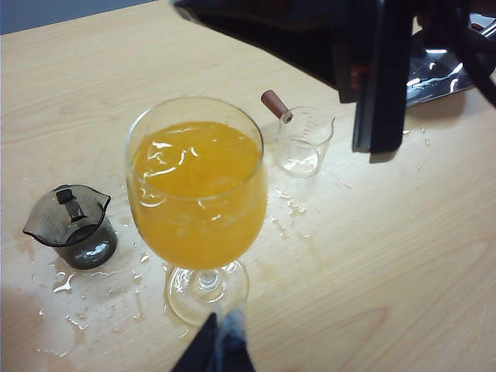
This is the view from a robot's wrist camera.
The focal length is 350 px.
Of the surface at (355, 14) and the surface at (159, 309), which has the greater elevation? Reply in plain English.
Of the surface at (355, 14) and the surface at (159, 309), the surface at (355, 14) is higher.
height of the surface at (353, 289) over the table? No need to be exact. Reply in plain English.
Relative to the table, the height of the surface at (353, 289) is 0 inches.
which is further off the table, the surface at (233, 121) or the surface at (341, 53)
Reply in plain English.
The one that's higher is the surface at (341, 53).
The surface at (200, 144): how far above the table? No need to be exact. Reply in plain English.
The surface at (200, 144) is 7 inches above the table.
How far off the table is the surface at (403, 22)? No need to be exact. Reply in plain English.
Measured up from the table, the surface at (403, 22) is at 10 inches.
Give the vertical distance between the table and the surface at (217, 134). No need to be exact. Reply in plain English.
Measured up from the table, the surface at (217, 134) is at 7 inches.
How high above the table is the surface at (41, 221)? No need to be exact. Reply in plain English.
The surface at (41, 221) is 2 inches above the table.
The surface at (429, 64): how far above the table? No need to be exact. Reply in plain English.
Measured up from the table, the surface at (429, 64) is at 1 inch.
